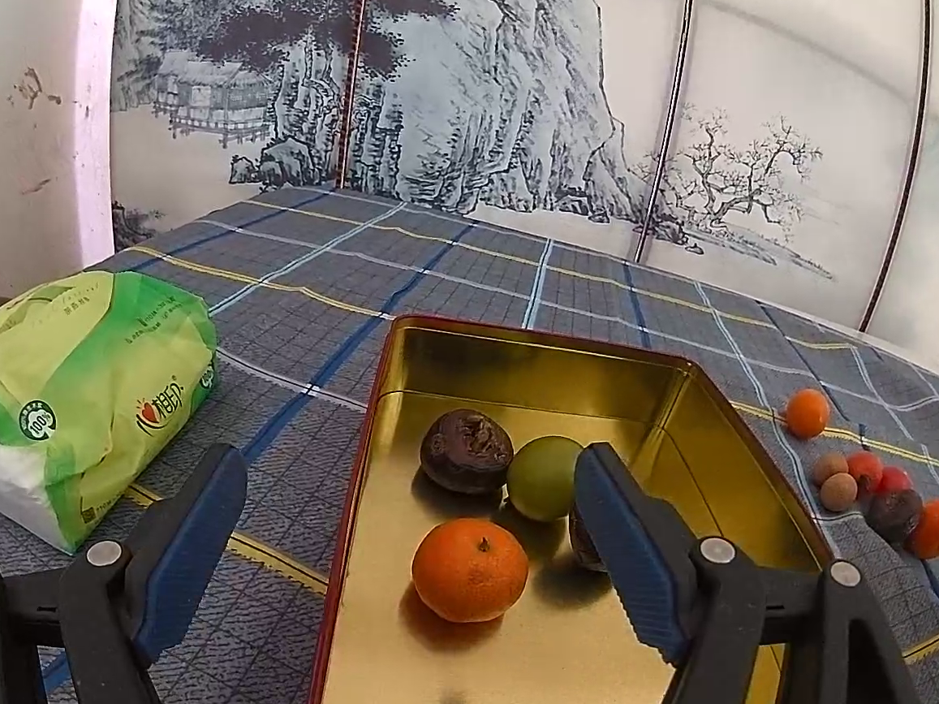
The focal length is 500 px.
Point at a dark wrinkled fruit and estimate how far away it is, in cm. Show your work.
Pixel: (467, 449)
Edge pixels: (455, 493), (478, 411)
Apparent span = √((478 − 455)² + (493 − 411)²) = 85 px
Physical span ≈ 3.7 cm
Distance from the camera = focal length × physical span / apparent span = 500 × 3.7 / 85 = 21.8 cm
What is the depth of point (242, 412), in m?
0.238
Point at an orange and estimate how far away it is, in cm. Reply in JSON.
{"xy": [807, 413], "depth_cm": 26.7}
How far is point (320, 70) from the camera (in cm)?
70.3
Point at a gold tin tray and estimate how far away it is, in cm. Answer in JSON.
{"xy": [544, 697], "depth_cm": 12.5}
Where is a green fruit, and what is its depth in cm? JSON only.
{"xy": [542, 477], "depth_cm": 18.6}
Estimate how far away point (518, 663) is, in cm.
13.7
